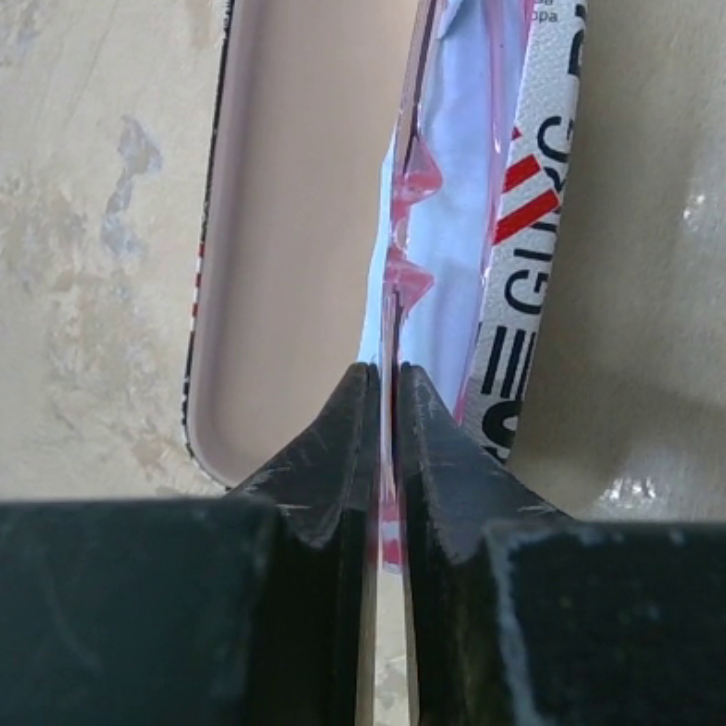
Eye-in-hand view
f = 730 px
Which sits nearest the claw tips: the sunglasses at <433, 154> or the open flag-print case at <285, 191>?

The sunglasses.

